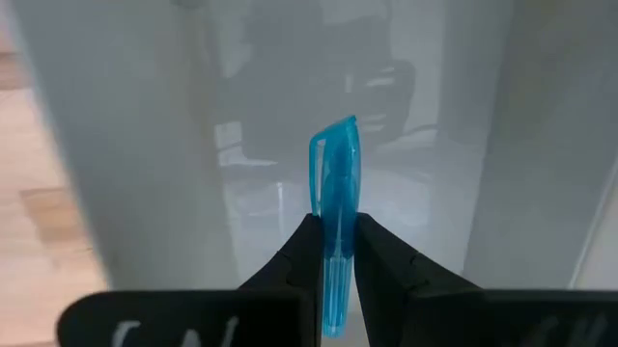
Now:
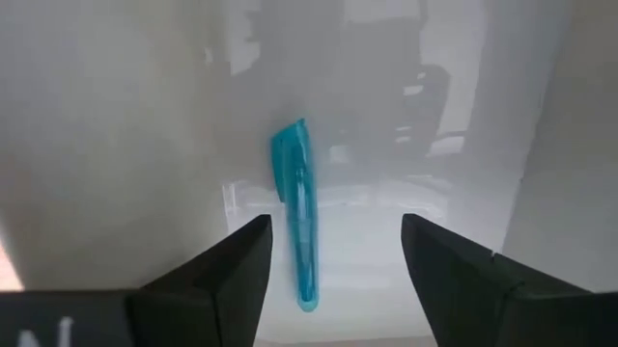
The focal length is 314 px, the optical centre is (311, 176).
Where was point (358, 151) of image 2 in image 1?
hidden
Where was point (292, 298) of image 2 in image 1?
hidden
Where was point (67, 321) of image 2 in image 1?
on the gripper
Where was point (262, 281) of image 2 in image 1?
on the gripper
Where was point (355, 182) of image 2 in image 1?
hidden
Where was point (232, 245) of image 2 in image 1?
on the gripper
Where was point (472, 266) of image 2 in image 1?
on the gripper
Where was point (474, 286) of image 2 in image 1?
on the gripper
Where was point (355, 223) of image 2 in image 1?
hidden
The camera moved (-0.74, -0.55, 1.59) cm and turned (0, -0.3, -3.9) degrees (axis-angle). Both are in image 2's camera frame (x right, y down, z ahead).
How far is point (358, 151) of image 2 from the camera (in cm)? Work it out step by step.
In image 1: hidden, so can't triangulate
Depth ≈ 12.3 cm
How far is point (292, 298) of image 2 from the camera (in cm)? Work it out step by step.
In image 1: hidden, so can't triangulate
Depth ≈ 15.2 cm
